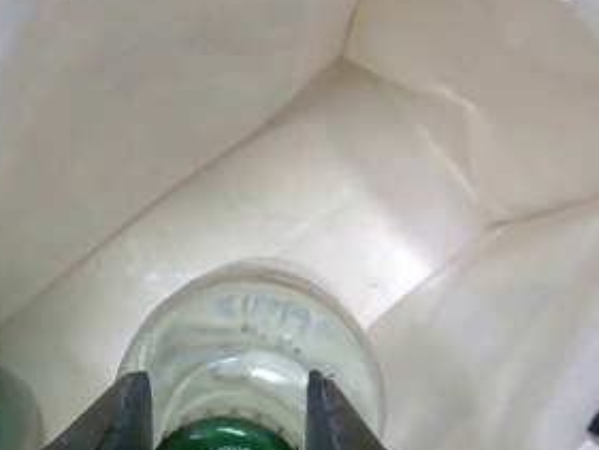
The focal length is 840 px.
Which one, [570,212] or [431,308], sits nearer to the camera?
[570,212]

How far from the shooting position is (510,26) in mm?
288

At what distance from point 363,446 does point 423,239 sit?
0.344 meters

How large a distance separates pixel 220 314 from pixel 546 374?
0.122 m

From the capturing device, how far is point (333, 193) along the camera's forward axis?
0.448 meters

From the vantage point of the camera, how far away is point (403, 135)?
45.5cm

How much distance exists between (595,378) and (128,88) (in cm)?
19.3

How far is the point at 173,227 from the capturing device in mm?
433

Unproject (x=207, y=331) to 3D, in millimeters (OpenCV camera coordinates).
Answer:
(-18, 21, 166)

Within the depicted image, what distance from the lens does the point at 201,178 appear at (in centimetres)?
43.8

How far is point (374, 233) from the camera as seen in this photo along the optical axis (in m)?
0.447

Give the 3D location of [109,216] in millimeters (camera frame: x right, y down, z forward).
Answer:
(-93, -4, 409)

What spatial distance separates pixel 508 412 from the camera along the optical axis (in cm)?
25.4

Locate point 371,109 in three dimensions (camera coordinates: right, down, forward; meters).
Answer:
(0.038, -0.060, 0.453)

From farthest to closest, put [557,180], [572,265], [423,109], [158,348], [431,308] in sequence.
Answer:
[423,109] > [431,308] > [557,180] > [572,265] > [158,348]

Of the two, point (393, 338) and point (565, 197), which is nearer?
point (565, 197)

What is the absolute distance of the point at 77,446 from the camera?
0.337 ft

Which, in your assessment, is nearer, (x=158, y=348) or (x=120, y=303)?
(x=158, y=348)

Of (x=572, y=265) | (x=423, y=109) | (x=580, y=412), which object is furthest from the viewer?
(x=423, y=109)

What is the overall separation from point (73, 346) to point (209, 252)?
0.085 m

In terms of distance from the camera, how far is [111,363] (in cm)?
42.0

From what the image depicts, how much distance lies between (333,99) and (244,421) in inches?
13.65

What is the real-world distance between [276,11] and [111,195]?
12.7 centimetres
